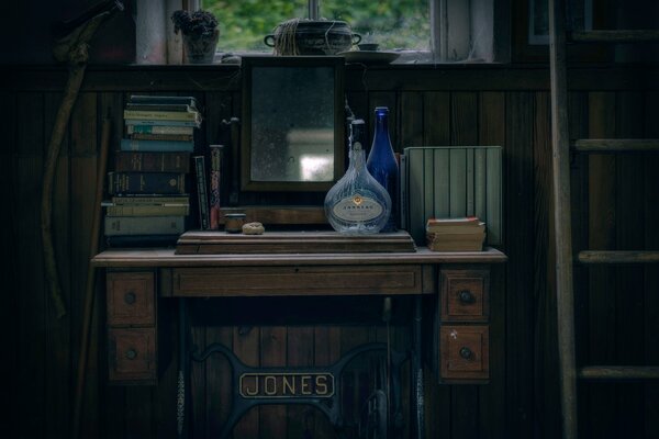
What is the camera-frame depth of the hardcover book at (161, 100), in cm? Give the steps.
Opposite edges: (128, 99), (196, 101)
Real size across the view ≈ 21.5 cm
Apparent size = √((196 - 128)² + (101 - 99)²) = 68 px
Focal length ≈ 820 px
Depth = focal length × real size / apparent size = 820 × 21.5 / 68 = 259.3 cm
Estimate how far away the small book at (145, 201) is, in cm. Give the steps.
Opposite edges: (111, 200), (189, 200)
Real size across the view ≈ 24.6 cm
Apparent size = 189 - 111 = 78 px
Depth = focal length × real size / apparent size = 820 × 24.6 / 78 = 258.6 cm
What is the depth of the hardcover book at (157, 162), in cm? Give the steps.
Opposite edges: (115, 161), (189, 162)
Real size across the view ≈ 23.7 cm
Apparent size = √((189 - 115)² + (162 - 161)²) = 74 px
Depth = focal length × real size / apparent size = 820 × 23.7 / 74 = 262.6 cm
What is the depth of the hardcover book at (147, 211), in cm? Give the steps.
Opposite edges: (106, 211), (188, 209)
Real size across the view ≈ 25.9 cm
Apparent size = √((188 - 106)² + (211 - 209)²) = 82 px
Depth = focal length × real size / apparent size = 820 × 25.9 / 82 = 259.0 cm
